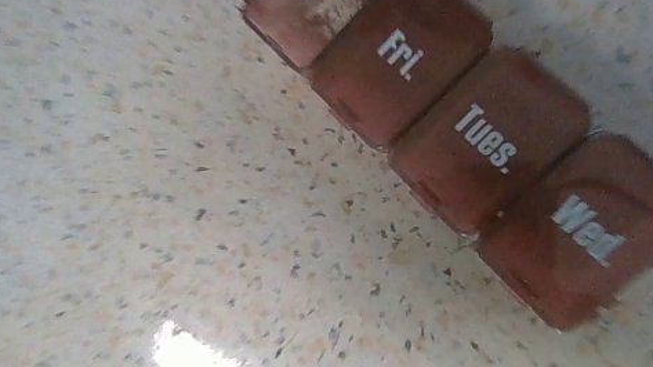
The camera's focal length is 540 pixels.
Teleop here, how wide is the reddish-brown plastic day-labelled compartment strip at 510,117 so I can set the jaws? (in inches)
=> 1.1 inches.
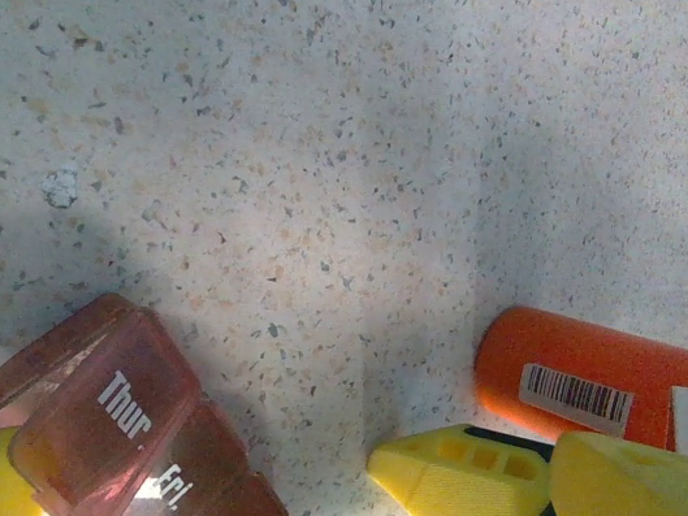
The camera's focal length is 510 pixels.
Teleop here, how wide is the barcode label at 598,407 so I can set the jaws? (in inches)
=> 0.6 inches.
